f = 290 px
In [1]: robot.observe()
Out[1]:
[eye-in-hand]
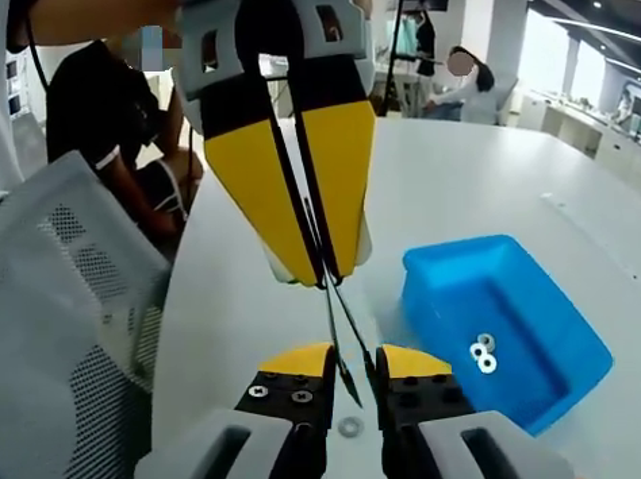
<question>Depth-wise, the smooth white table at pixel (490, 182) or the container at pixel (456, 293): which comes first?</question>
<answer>The container.</answer>
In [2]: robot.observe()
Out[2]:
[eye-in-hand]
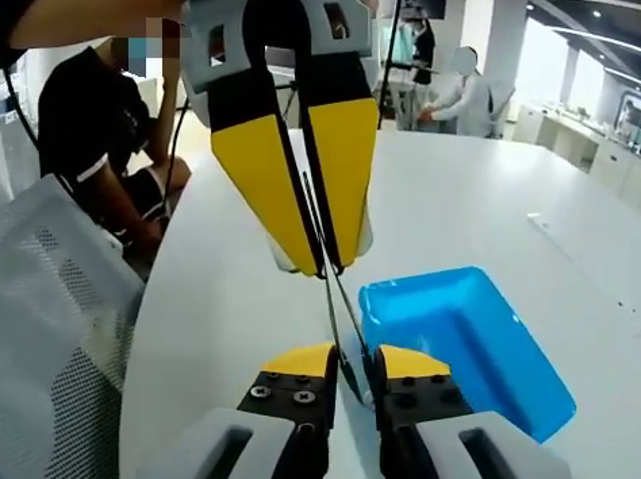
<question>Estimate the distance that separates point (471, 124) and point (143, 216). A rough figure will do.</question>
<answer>225cm.</answer>
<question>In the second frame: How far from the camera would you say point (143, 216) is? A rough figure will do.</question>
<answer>73cm.</answer>
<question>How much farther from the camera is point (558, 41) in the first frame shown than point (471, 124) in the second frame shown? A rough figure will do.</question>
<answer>77cm.</answer>
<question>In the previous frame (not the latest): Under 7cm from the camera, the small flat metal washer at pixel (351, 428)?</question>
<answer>No.</answer>
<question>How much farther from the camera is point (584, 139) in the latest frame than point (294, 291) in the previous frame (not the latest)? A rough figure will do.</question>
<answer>162cm.</answer>
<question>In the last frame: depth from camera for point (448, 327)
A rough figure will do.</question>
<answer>24cm.</answer>
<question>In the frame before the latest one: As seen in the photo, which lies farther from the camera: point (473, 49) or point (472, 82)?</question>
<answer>Point (473, 49).</answer>
